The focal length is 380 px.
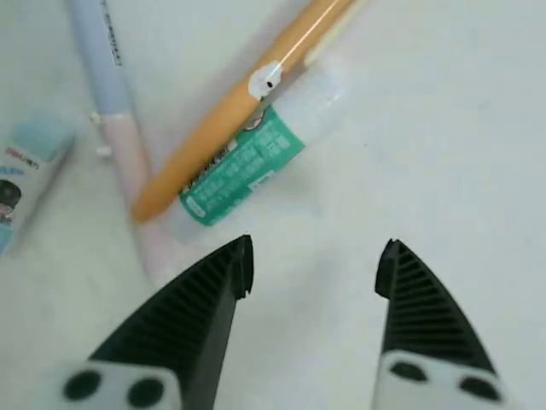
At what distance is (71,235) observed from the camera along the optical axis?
167mm

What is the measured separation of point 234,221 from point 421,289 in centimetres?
8.6

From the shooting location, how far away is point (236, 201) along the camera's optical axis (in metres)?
0.15

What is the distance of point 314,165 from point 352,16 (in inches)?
2.13

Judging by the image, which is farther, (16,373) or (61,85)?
(16,373)

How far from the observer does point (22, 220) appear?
0.498 ft

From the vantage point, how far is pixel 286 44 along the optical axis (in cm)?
13.1

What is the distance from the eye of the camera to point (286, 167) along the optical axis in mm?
154

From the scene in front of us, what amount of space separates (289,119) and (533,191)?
0.10 meters

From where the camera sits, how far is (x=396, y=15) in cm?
13.3

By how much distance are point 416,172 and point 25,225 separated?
16.6 centimetres

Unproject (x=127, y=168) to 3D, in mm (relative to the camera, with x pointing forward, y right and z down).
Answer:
(150, -60, -14)

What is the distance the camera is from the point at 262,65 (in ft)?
0.44

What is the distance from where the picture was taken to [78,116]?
0.483 ft

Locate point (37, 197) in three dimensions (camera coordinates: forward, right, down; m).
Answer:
(0.153, -0.096, -0.003)

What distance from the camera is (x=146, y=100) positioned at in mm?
143

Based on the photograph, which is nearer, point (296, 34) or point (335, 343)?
point (296, 34)

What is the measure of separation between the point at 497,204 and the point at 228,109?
114 mm

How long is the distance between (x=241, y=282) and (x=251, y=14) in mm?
92

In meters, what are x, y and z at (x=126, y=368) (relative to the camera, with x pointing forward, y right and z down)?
(0.074, -0.029, 0.031)
